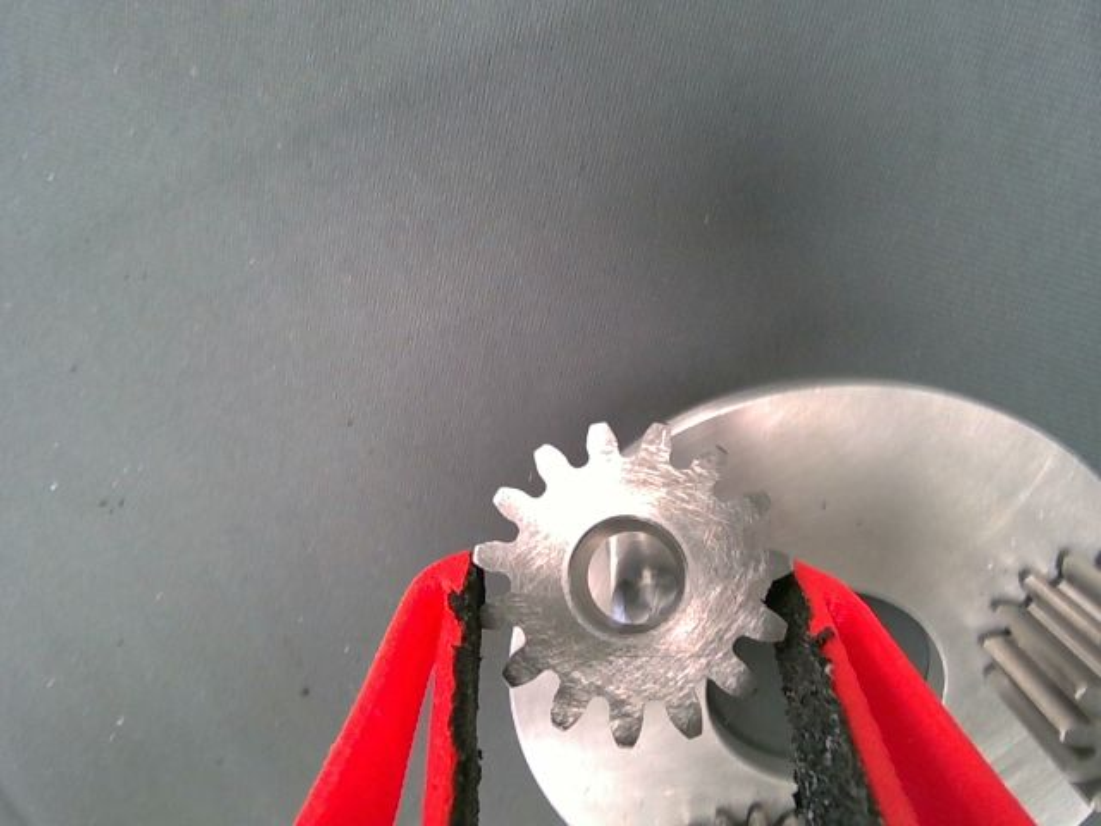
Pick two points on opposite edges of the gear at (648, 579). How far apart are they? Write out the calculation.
Actual size ≈ 3.6 cm
Endpoints: (487, 604), (771, 561)
Size in pixels = √((771 - 487)² + (604 - 561)²) = 287 px
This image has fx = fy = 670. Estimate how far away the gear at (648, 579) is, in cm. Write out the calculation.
Distance = focal length · actual size / size in pixels = 670 · 3.6 / 287 = 8.4 cm
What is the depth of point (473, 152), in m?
0.120
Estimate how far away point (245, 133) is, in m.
0.121
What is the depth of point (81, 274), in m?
0.131
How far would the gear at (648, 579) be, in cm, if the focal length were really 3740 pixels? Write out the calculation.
Distance = focal length · actual size / size in pixels = 3740 · 3.6 / 287 = 46.9 cm
